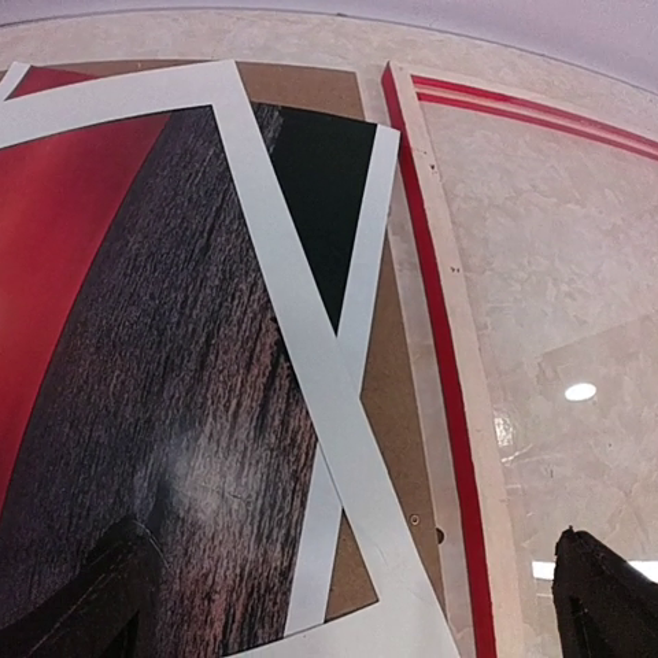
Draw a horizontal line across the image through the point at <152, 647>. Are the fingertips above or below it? above
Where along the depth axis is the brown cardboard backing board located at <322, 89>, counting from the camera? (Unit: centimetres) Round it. 32
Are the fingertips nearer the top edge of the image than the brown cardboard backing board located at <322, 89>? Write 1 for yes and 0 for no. 0
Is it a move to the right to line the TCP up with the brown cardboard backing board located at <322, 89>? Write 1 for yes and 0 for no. 0
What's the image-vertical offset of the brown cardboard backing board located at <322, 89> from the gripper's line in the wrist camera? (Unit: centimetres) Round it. up: 10
